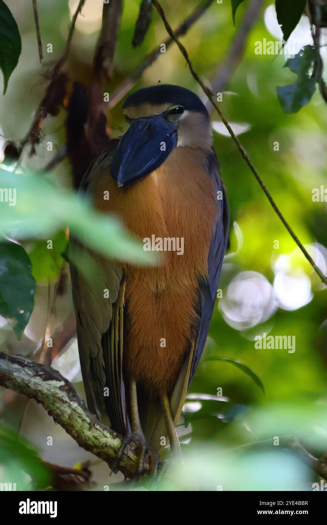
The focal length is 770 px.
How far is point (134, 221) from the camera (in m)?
0.729
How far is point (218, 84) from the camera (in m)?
0.842
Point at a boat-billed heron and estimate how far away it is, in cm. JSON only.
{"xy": [168, 291], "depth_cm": 73.8}
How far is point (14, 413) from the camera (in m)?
0.784
